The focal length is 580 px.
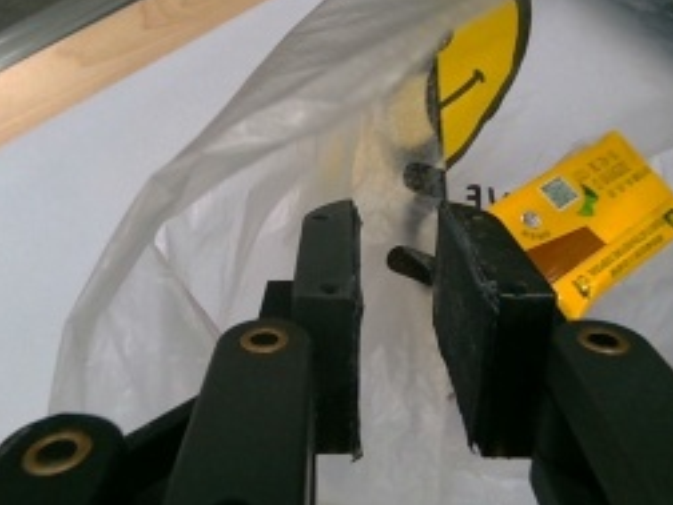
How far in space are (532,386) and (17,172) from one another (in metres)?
0.26

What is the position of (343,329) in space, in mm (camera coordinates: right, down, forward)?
(1, 10, 79)

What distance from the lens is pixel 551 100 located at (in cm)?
33.7

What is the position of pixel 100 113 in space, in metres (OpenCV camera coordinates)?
(-0.118, -0.070, 0.289)

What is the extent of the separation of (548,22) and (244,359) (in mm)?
366

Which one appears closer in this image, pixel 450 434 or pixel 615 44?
pixel 450 434

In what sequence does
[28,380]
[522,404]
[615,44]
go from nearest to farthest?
[522,404] < [28,380] < [615,44]

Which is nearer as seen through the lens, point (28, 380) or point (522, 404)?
point (522, 404)

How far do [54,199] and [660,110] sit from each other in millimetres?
341

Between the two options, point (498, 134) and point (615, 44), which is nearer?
point (498, 134)

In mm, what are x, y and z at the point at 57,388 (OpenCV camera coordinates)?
(-111, 54, 231)

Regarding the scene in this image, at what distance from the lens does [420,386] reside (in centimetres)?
24.7

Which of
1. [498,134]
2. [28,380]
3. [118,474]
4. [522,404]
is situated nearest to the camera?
[118,474]

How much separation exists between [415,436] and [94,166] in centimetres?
19.2

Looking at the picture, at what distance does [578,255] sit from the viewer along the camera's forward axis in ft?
0.54

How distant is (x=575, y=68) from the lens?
0.35 metres

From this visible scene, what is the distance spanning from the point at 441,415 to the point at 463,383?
0.543 feet

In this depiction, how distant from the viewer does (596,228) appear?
17.0cm

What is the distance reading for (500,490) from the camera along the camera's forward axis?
0.24m

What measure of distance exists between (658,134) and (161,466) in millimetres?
355

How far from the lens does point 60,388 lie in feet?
0.76

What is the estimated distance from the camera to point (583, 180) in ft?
0.58

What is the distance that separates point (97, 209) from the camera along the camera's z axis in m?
0.27
